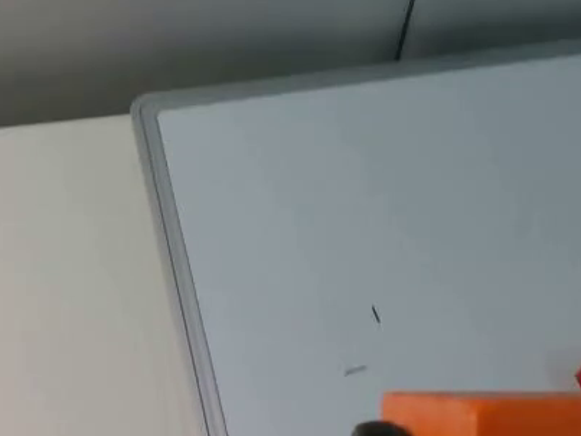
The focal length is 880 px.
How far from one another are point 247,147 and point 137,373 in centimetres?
17.8

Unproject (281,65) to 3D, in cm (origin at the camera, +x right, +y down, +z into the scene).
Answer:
(-0.7, -11.6, 67.8)

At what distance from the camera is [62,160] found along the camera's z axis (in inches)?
23.48

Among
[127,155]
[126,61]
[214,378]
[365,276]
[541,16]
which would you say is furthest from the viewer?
[541,16]

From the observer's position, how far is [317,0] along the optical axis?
632 mm

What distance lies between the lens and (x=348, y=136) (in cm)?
62.0

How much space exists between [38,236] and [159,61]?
16.8cm

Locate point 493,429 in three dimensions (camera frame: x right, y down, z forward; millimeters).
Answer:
(21, 22, 93)

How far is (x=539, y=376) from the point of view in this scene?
0.525 m

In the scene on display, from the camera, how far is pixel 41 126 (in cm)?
61.3

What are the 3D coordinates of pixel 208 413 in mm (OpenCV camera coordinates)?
(-46, 110, 495)

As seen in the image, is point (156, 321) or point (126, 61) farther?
point (126, 61)

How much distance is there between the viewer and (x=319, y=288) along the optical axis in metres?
0.547

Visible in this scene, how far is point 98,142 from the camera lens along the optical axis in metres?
0.608

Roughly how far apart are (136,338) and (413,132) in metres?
0.245

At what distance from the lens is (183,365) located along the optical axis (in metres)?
0.512

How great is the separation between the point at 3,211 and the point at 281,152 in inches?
7.38

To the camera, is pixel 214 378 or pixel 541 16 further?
pixel 541 16

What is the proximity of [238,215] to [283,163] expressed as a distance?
0.053m

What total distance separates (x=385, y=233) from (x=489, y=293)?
0.075m

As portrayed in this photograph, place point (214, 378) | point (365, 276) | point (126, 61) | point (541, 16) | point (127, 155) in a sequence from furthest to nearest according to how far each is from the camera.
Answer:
point (541, 16) > point (126, 61) > point (127, 155) > point (365, 276) > point (214, 378)

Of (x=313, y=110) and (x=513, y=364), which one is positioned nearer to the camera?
(x=513, y=364)

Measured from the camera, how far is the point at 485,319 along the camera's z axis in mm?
544
